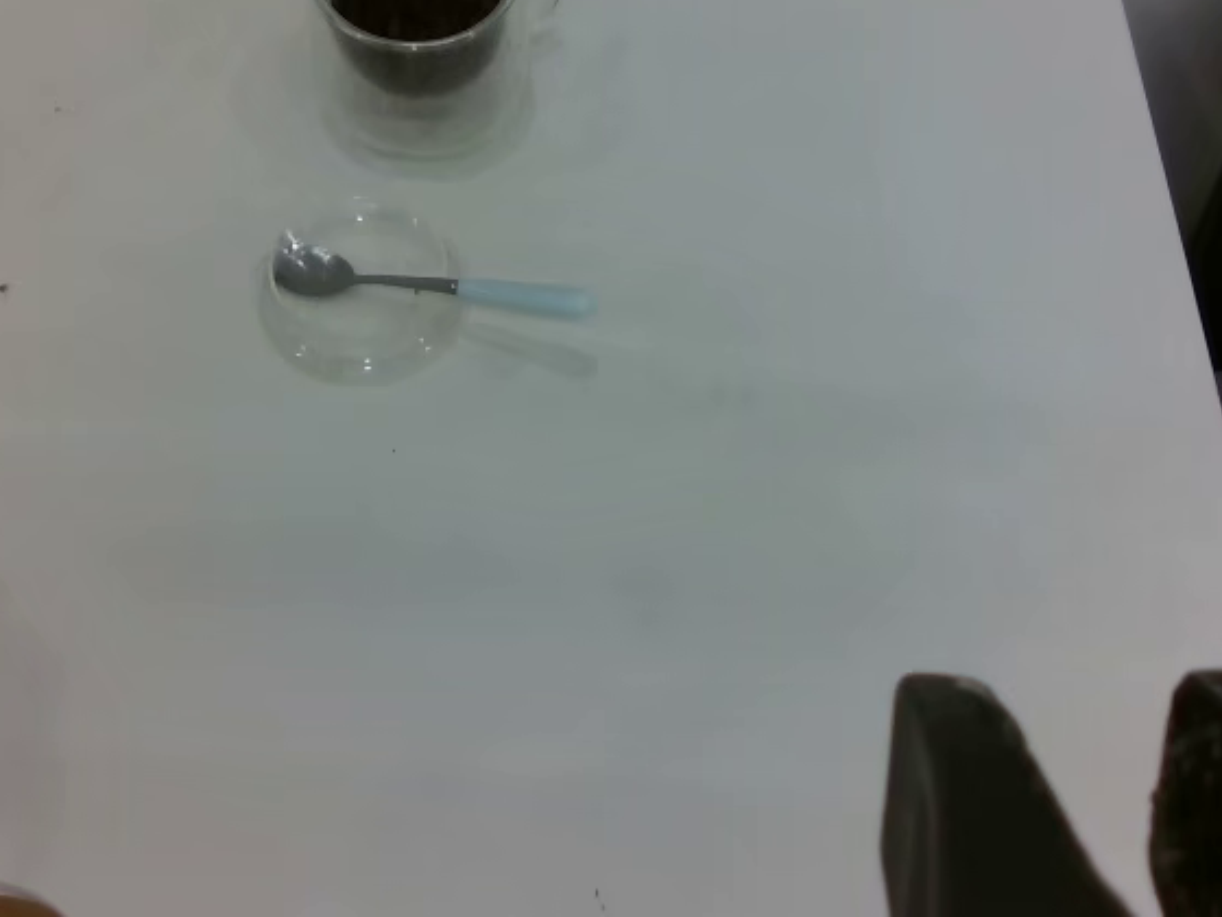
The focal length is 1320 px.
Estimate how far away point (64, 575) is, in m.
0.491
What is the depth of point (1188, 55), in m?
0.957
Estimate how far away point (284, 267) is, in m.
0.558
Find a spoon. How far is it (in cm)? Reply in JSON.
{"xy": [308, 271], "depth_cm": 55.8}
